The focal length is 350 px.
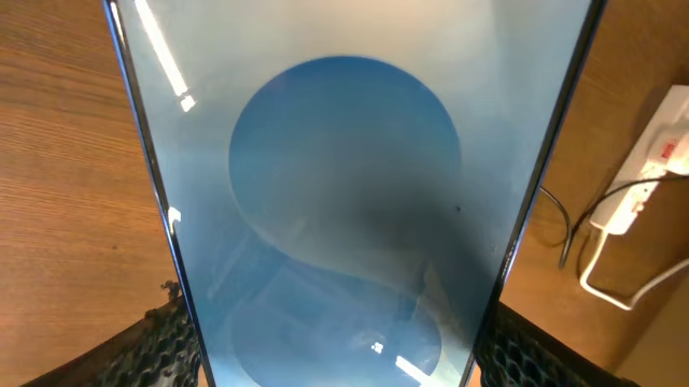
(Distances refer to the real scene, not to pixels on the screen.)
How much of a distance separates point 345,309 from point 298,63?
0.186 ft

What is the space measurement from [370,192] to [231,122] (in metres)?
0.031

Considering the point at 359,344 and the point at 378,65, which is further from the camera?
the point at 359,344

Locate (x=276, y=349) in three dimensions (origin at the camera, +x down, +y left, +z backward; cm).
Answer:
(4.0, 1.8, -9.0)

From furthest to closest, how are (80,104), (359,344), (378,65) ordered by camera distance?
(80,104) > (359,344) > (378,65)

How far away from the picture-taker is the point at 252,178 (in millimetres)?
72

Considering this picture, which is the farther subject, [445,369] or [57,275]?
[57,275]

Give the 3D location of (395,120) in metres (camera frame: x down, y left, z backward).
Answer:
(-0.014, -0.010, -0.068)

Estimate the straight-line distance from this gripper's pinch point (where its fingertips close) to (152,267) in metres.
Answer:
0.250

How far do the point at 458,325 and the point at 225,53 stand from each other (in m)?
0.081

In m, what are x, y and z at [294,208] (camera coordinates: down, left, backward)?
(0.003, 0.011, -0.075)

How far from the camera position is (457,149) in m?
0.070

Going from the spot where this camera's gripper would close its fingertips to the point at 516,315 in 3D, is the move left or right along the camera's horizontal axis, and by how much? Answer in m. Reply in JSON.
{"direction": "right", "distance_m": 0.041}

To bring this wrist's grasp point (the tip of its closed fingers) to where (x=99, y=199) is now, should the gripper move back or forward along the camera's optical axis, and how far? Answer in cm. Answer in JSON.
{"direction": "forward", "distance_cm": 15.8}

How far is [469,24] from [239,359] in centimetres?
9.3

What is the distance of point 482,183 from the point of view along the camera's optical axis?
7.3 cm

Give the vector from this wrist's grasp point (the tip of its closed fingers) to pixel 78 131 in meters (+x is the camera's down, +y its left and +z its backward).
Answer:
(-0.076, 0.178, -0.137)

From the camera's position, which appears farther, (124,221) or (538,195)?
(538,195)

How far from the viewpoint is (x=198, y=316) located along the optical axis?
0.084 metres

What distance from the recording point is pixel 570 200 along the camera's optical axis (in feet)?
1.510

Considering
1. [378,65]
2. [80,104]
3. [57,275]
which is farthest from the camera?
[57,275]

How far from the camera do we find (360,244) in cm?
7.9

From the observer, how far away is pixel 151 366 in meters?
0.072

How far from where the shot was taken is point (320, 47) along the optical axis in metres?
0.062

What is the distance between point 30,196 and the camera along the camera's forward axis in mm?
236

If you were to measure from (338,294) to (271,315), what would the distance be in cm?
1.7

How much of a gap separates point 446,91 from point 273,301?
0.198 feet
